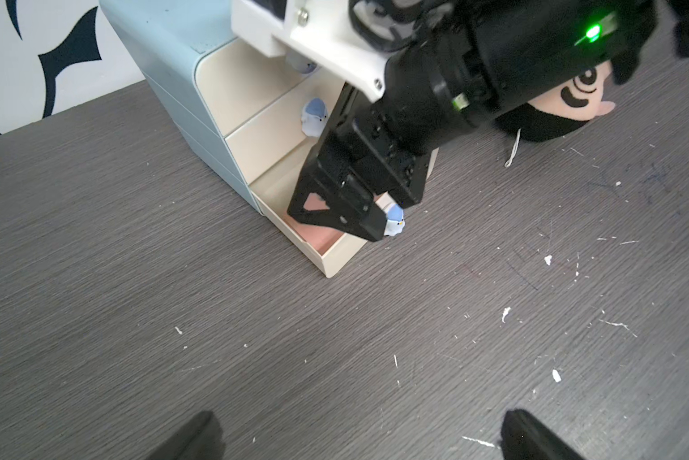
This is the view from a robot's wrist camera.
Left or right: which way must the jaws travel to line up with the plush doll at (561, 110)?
right

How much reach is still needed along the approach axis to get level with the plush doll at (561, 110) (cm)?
28 cm

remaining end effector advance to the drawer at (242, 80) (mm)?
183 mm

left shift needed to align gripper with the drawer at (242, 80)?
yes

